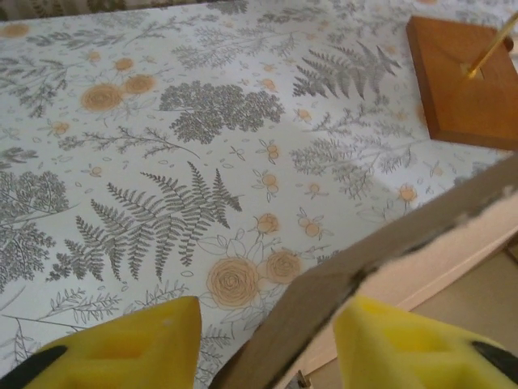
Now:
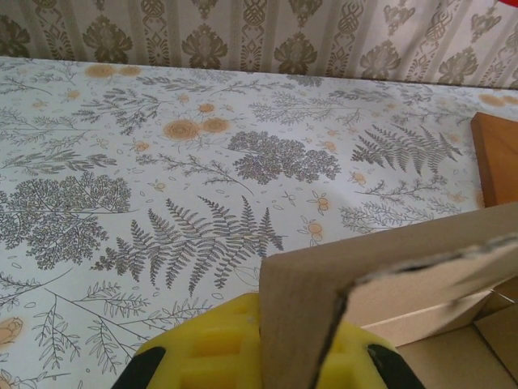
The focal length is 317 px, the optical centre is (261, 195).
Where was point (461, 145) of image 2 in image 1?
[399, 56]
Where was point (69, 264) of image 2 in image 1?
[20, 282]
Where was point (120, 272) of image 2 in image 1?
[79, 276]
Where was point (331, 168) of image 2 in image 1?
[274, 109]
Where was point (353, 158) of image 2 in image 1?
[294, 93]
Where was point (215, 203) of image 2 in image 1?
[161, 177]
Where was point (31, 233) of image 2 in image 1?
out of view
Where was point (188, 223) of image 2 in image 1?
[137, 205]
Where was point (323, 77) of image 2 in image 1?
[247, 0]
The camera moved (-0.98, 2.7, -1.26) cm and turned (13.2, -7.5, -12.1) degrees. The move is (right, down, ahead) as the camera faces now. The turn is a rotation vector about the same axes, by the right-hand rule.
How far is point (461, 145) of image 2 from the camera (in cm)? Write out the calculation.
Match in image 1: (399, 56)
Lens distortion: small
Corrected for the turn = (399, 56) rotated by (-13.2, 7.5, 12.1) degrees = (460, 165)
Disparity in y = 165 - 145 = 20 px
Pixels from centre = 165 - 195 = -30 px
Depth = (focal length * move down - pixels from centre * move ahead) / disparity = (317 * 2.7 - (-30) * (-1.26)) / 20 = (855.9 - 37.8) / 20 = 818.1 / 20 = 40.9 cm
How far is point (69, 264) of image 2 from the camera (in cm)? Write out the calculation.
Match in image 1: (20, 282)
Lens distortion: small
Corrected for the turn = (20, 282) rotated by (-13.2, 7.5, 12.1) degrees = (46, 305)
Disparity in y = 305 - 264 = 41 px
Pixels from centre = 305 - 195 = 110 px
Depth = (focal length * move down - pixels from centre * move ahead) / disparity = (317 * 2.7 - 110 * (-1.26)) / 41 = (855.9 - (-138.6)) / 41 = 994.5 / 41 = 24.3 cm
